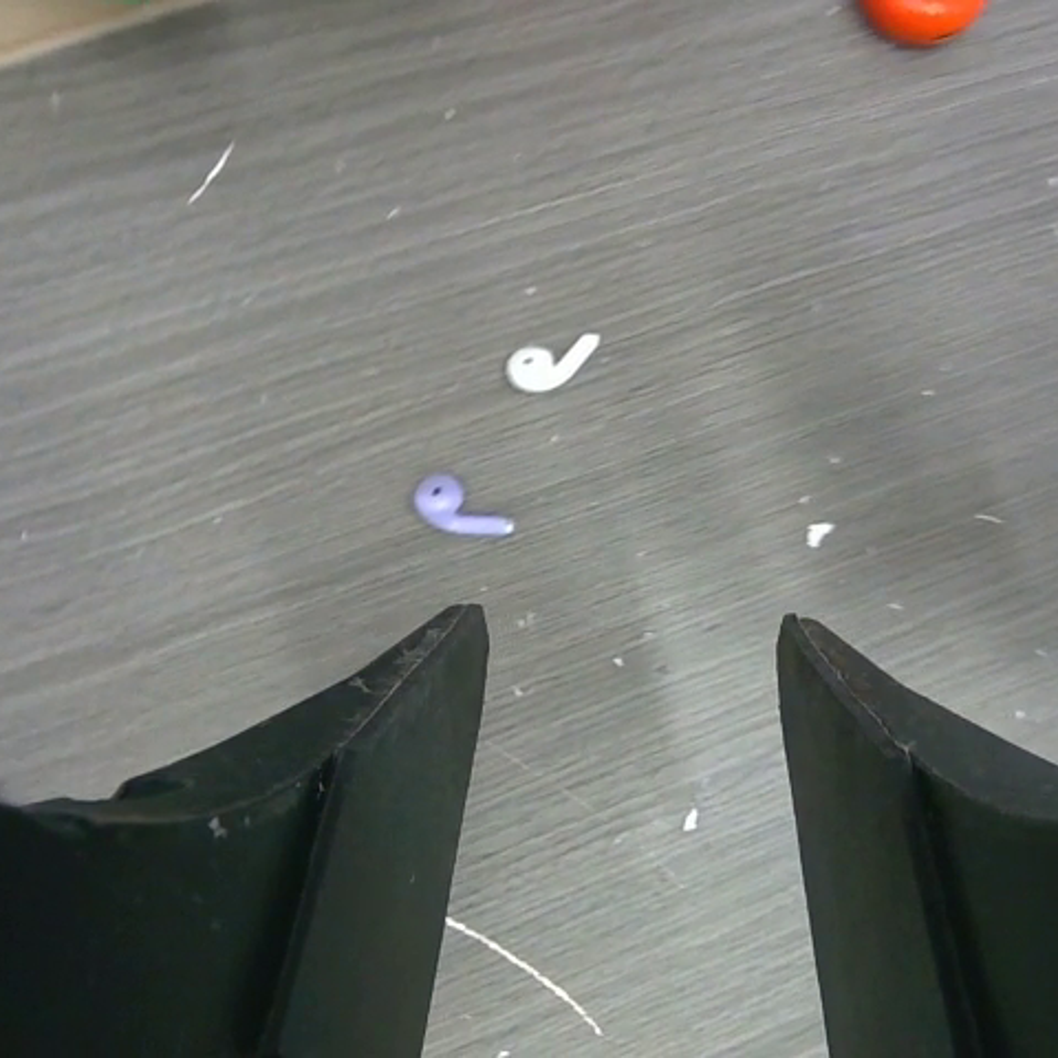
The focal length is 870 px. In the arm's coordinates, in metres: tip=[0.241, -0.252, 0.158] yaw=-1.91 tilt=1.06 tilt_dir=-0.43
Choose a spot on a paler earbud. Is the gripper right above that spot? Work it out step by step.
Paler earbud: at (552, 364)
Going straight down, the gripper lands at: (568, 653)
Error right in the image ~ -0.008 m
Error up in the image ~ 0.095 m
Image right, in the arm's axes = (cos(yaw), sin(yaw)) = (cos(-1.91), sin(-1.91)) = (-0.333, -0.943)
Image up, in the arm's axes = (-sin(yaw), cos(yaw)) = (0.943, -0.333)
Move = error right * image right + error up * image up = -0.008 * (-0.333, -0.943) + 0.095 * (0.943, -0.333) = (0.092, -0.024) m
Target = tip + move = (0.241, -0.252) + (0.092, -0.024) = (0.333, -0.276) m
Distance to move = sqrt(0.092**2 + (-0.024)**2) = 0.095 m
Lined up (within 0.02 m)? 0.095 >= 0.02, so no
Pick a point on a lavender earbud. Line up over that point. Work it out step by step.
Lavender earbud: at (441, 503)
Going straight down, the gripper lands at: (568, 653)
Error right in the image ~ -0.042 m
Error up in the image ~ 0.047 m
Image right, in the arm's axes = (cos(yaw), sin(yaw)) = (cos(-1.91), sin(-1.91)) = (-0.333, -0.943)
Image up, in the arm's axes = (-sin(yaw), cos(yaw)) = (0.943, -0.333)
Move = error right * image right + error up * image up = -0.042 * (-0.333, -0.943) + 0.047 * (0.943, -0.333) = (0.058, 0.024) m
Target = tip + move = (0.241, -0.252) + (0.058, 0.024) = (0.299, -0.228) m
Distance to move = sqrt(0.058**2 + 0.024**2) = 0.063 m
Lined up to begin with (within 0.02 m)? 0.063 >= 0.02, so no
